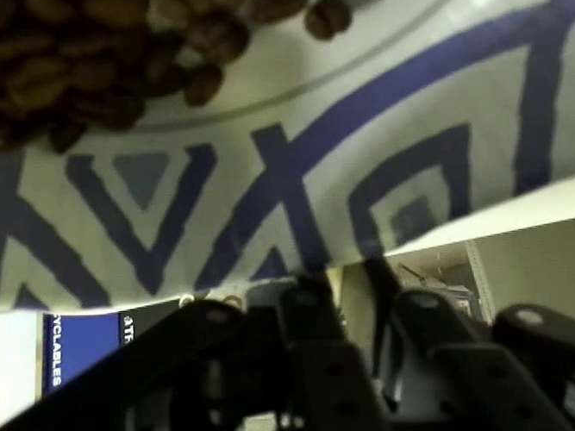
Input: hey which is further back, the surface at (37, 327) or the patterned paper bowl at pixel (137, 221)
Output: the surface at (37, 327)
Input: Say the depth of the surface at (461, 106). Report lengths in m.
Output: about 0.121 metres
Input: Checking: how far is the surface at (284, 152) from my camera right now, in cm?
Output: about 13.3 centimetres
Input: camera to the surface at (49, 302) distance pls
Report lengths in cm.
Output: about 11.6 centimetres
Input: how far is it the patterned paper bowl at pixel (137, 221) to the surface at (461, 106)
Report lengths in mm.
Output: about 66 millimetres
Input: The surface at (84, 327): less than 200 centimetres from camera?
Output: no
